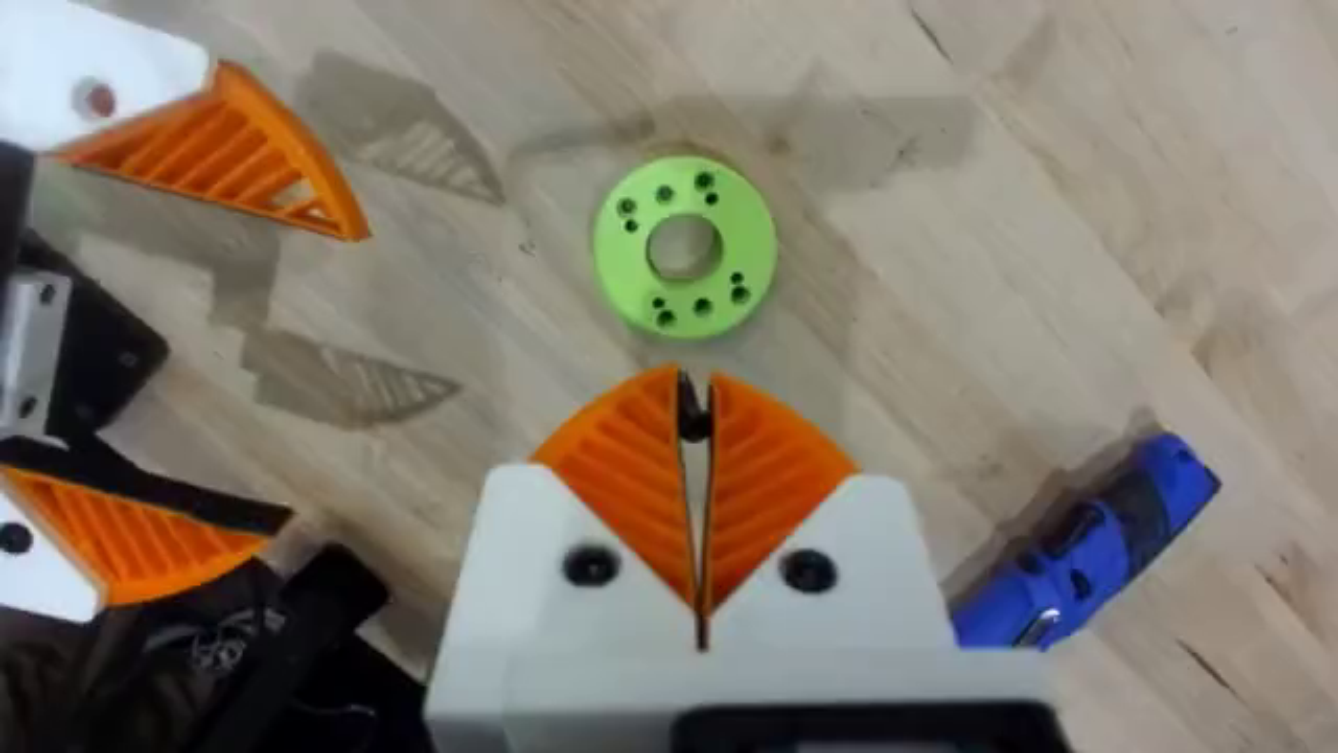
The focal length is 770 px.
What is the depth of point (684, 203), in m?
0.361
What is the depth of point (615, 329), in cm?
39.6
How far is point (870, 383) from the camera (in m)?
0.407
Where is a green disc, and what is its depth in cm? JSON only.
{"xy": [676, 187], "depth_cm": 35.9}
